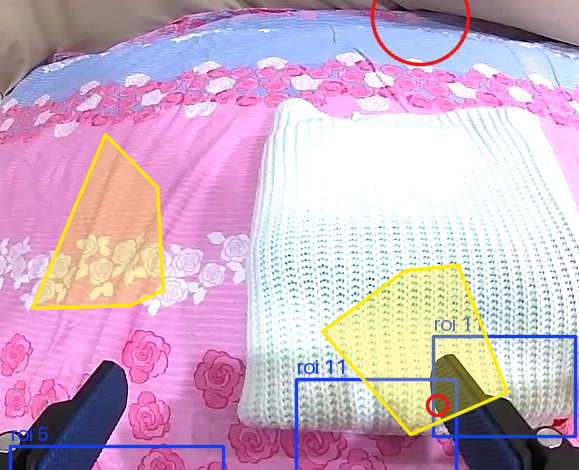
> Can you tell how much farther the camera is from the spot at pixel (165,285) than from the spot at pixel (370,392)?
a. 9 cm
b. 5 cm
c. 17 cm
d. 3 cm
a
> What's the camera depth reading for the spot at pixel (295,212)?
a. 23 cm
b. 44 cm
a
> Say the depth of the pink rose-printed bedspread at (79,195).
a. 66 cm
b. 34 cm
b
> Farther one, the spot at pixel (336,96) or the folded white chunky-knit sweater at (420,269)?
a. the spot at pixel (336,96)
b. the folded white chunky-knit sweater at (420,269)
a
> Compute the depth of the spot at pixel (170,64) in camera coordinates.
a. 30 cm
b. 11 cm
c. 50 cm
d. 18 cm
c
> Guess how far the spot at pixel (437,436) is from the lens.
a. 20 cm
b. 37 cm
a
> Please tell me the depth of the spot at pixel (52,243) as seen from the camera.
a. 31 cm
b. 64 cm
a
